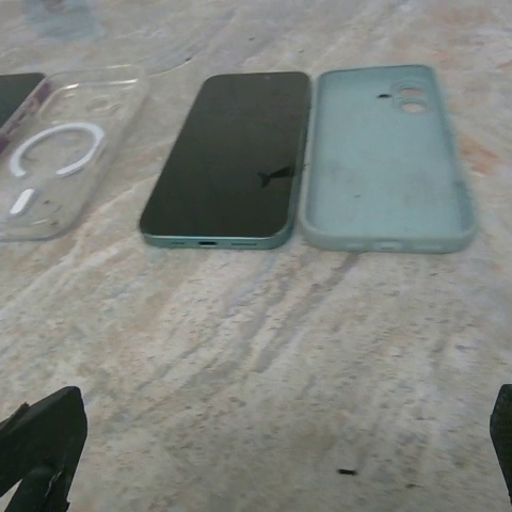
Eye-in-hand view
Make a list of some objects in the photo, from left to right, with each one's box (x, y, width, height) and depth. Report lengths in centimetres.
- black smartphone: [140, 73, 170, 176], 20.5 cm
- light blue phone case: [300, 65, 176, 188], 21.2 cm

